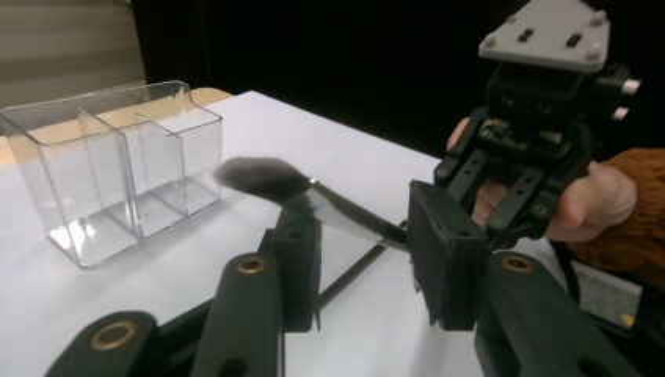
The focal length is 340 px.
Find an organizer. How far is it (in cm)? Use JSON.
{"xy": [116, 150], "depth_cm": 21.7}
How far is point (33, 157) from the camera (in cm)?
19.6
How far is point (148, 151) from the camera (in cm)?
23.7
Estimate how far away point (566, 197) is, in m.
0.196
